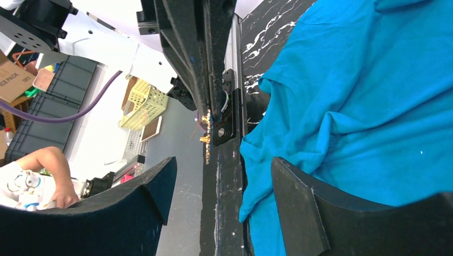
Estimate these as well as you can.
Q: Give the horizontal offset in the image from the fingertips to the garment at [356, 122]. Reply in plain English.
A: The lateral move that lines the hand up with the garment at [356, 122] is 16.0 cm to the right.
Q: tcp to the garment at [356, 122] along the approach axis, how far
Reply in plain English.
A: Depth-wise, along the approach, the garment at [356, 122] lies in front of the fingers by 9.5 cm.
